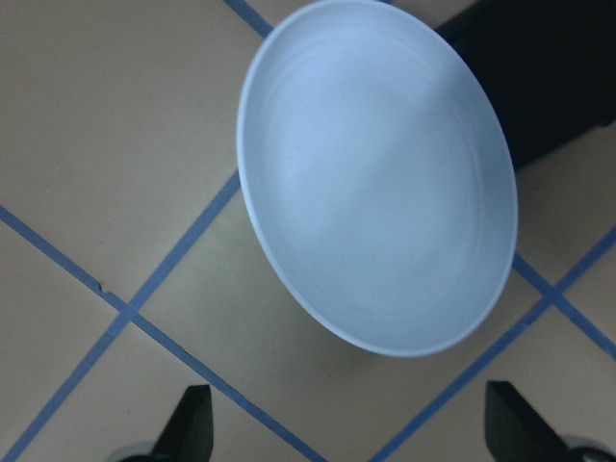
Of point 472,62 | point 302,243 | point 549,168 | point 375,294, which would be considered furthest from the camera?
point 549,168

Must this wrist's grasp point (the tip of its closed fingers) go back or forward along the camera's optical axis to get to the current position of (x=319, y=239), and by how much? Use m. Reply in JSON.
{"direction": "forward", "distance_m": 0.100}

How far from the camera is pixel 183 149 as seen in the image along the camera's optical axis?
324 millimetres

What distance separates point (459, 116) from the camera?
11.32 inches

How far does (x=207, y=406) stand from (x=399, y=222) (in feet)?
0.61

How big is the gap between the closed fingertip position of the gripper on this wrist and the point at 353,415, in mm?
238

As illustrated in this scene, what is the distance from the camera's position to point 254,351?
36.4 centimetres

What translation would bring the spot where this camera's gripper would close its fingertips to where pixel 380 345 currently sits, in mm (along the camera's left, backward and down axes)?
(-25, -77, 2)

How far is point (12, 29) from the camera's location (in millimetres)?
306

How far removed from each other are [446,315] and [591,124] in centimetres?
17.3

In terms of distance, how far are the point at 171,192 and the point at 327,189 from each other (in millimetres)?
130

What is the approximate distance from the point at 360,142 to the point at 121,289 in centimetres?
21.9

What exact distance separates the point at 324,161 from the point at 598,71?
19.9cm

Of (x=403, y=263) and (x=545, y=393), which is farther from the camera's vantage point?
(x=545, y=393)

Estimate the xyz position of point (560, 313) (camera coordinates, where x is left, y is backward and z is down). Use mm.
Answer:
(-197, -350, 63)

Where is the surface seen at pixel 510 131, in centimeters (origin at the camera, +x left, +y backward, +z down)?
(-13.9, -30.9, -7.0)

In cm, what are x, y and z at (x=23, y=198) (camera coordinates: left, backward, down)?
(21.6, -33.5, -2.6)

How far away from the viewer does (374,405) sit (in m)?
0.37

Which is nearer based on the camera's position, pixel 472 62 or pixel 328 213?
pixel 328 213

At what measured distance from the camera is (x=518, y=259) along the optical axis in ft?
1.12

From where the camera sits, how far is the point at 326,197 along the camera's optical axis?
0.27 meters

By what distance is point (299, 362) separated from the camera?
0.37 m

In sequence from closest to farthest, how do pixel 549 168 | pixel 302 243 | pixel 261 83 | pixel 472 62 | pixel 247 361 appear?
pixel 261 83 < pixel 302 243 < pixel 472 62 < pixel 549 168 < pixel 247 361

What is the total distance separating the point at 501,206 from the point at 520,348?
0.14 metres

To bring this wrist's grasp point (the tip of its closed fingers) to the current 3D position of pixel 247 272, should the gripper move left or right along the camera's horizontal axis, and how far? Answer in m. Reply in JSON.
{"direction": "left", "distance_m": 0.061}

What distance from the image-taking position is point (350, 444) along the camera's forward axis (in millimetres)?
384

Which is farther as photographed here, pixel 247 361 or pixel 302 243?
pixel 247 361
